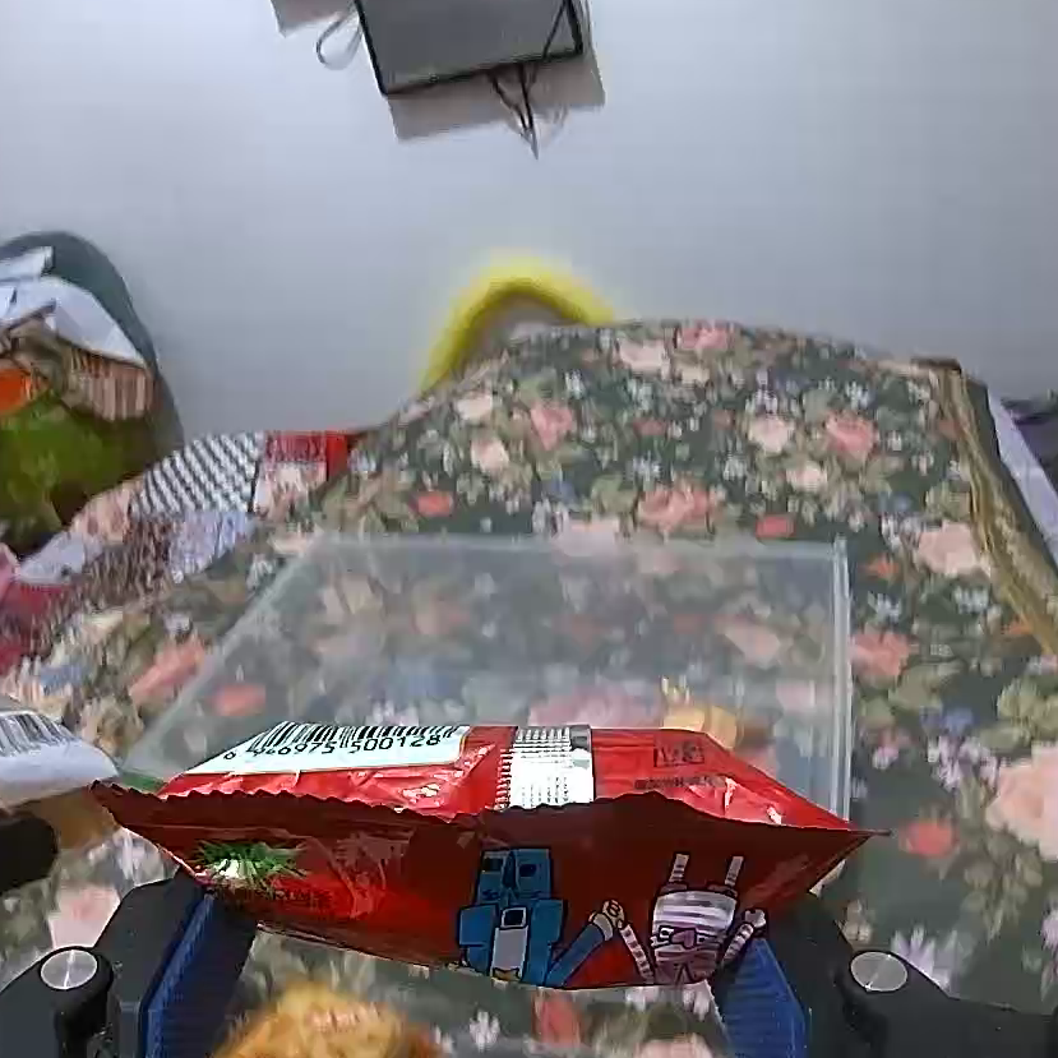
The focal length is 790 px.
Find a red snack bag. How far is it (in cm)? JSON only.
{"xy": [550, 856], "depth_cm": 8.3}
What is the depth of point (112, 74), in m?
1.32
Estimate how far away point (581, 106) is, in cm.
124.5
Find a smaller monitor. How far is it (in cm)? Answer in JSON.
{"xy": [465, 4], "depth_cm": 109.5}
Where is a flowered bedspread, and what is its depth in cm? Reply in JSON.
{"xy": [1025, 770], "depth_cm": 25.1}
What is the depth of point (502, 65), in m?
1.18
